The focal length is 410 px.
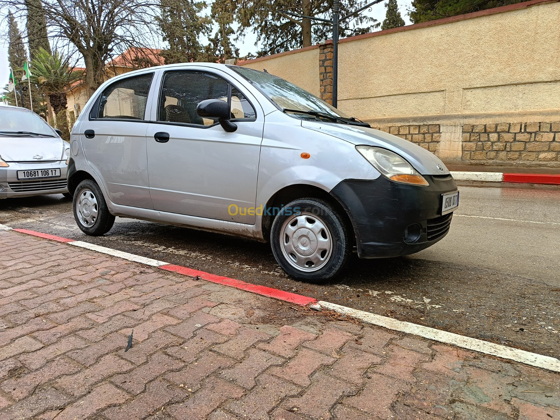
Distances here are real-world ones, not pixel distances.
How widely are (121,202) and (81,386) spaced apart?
2727mm

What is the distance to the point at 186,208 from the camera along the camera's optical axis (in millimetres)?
3816

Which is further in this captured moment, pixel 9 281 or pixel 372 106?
pixel 372 106

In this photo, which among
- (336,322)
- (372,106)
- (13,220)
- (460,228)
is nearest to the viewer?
(336,322)

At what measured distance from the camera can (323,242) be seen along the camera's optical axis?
3080mm

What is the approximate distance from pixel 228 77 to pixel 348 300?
2163 millimetres

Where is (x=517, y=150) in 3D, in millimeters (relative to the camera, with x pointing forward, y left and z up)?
(11477, -6588, 1643)

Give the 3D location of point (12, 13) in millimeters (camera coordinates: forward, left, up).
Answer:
(15016, 9698, 7110)

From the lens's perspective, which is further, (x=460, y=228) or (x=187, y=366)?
(x=460, y=228)

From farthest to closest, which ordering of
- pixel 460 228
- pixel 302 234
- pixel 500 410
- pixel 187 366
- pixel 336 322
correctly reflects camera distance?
pixel 460 228, pixel 302 234, pixel 336 322, pixel 187 366, pixel 500 410

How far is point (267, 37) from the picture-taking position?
79.4 ft

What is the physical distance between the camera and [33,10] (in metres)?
15.2

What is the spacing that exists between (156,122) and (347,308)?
8.30ft

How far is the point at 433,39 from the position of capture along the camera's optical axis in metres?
12.4

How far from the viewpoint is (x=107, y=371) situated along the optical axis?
6.55 ft

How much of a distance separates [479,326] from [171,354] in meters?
1.80

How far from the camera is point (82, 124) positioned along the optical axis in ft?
15.2

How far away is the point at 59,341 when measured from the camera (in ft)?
7.51

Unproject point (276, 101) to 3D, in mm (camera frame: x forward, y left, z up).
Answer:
(3488, 28, 915)

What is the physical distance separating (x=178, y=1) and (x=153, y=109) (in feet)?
48.5

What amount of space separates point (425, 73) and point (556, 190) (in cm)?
573

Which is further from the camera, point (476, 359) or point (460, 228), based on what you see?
point (460, 228)

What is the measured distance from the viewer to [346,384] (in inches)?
74.1
